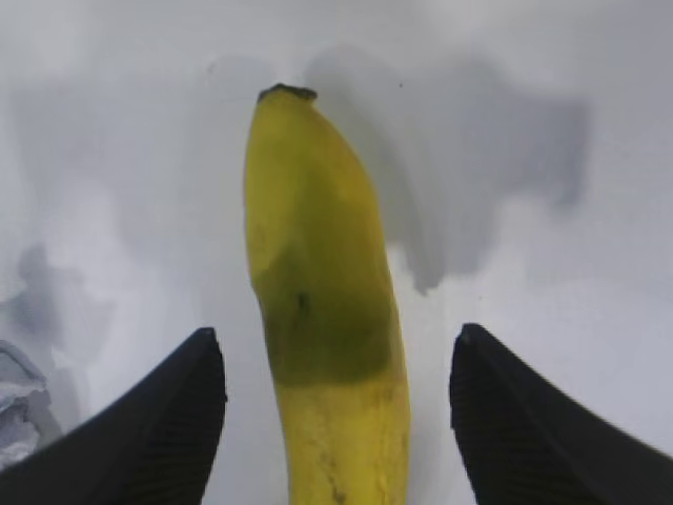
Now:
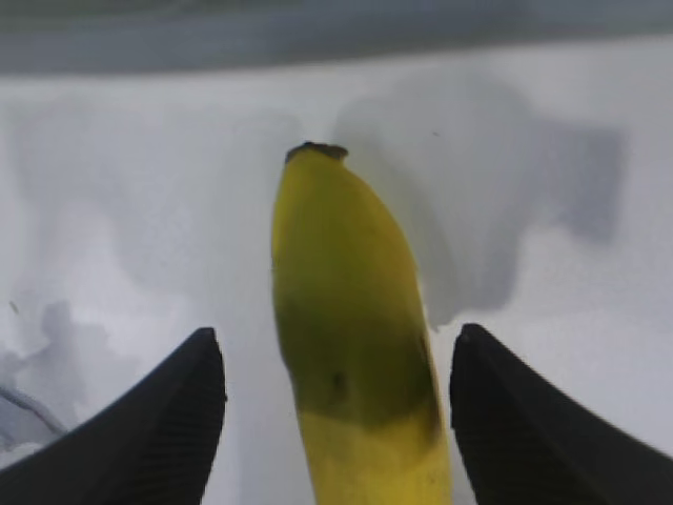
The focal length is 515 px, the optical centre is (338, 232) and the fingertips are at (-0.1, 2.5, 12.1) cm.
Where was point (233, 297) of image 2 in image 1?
[209, 248]
